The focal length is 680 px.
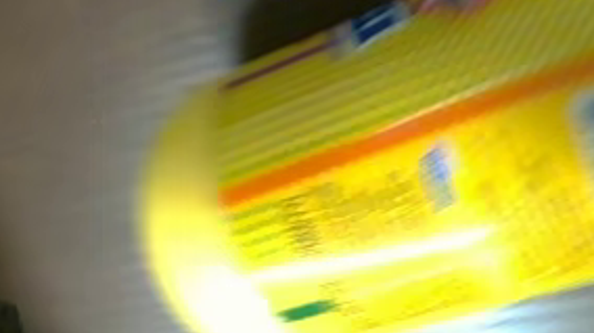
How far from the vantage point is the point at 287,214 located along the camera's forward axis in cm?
10.8

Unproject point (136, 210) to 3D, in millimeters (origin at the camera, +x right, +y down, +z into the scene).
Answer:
(-42, 11, 184)

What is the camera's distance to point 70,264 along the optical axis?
0.650 ft

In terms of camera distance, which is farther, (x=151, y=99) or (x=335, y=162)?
(x=151, y=99)

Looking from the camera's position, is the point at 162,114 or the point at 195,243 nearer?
the point at 195,243

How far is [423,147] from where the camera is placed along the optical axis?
0.099 metres

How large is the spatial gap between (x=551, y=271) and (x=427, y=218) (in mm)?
20

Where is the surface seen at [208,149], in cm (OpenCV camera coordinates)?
(-1.5, -0.3, 11.6)

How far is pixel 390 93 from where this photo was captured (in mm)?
102

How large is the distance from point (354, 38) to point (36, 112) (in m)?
0.101

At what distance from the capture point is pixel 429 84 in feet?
0.326

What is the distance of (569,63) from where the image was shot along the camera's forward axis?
0.092 meters

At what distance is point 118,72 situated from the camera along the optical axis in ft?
0.549

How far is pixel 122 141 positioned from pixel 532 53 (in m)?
0.113

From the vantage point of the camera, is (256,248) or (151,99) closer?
(256,248)

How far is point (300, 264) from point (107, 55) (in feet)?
0.276

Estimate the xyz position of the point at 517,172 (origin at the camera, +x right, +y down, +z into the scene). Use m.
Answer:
(0.031, 0.001, 0.095)

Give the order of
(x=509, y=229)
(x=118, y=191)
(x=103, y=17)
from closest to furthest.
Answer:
(x=509, y=229), (x=103, y=17), (x=118, y=191)

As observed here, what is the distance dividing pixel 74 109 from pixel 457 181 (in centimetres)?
11.2

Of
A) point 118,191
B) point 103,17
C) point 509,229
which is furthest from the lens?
point 118,191

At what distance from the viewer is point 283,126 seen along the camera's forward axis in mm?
110

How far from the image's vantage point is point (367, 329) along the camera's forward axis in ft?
0.379
